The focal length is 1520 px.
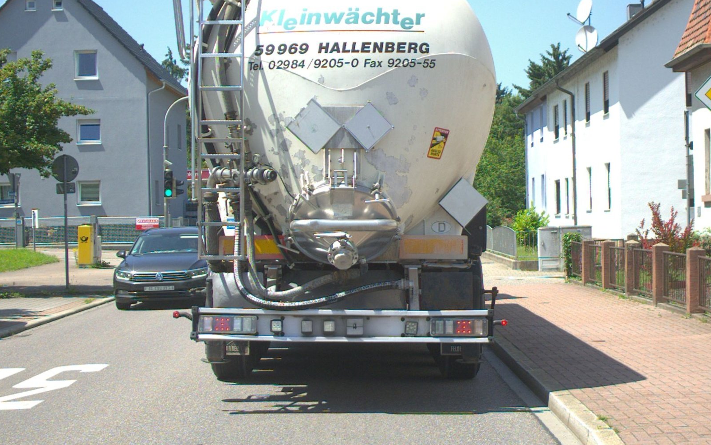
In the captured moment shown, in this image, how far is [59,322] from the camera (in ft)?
80.4

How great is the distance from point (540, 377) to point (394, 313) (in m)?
2.40

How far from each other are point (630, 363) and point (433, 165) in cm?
372

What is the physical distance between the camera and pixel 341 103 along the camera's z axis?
11.5m

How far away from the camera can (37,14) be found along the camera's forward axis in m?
67.9

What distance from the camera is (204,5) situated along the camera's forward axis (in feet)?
39.8

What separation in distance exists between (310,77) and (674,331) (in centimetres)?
778

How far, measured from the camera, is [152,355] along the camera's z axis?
17.5 m

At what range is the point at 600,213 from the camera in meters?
49.0

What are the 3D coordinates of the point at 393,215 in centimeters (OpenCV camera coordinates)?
(29, -6, 1155)

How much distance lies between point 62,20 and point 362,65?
191 feet

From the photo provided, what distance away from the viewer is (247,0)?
1180 centimetres

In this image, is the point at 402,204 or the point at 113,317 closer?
the point at 402,204

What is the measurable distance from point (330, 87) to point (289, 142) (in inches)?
20.3

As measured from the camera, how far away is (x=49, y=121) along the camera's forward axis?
3218 cm

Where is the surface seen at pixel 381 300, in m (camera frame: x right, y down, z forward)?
(0.21, 0.61, 11.98)

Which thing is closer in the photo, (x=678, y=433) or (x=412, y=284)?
(x=678, y=433)

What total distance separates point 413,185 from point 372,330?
1.14 meters

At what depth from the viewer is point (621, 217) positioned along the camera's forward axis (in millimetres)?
44474

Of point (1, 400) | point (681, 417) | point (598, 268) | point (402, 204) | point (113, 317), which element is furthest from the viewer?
point (598, 268)

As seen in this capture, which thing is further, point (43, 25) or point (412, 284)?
point (43, 25)

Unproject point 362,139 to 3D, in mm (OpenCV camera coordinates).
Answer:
(50, -624, 11489)

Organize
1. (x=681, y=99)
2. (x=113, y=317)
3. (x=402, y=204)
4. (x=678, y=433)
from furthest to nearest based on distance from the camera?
(x=681, y=99)
(x=113, y=317)
(x=402, y=204)
(x=678, y=433)
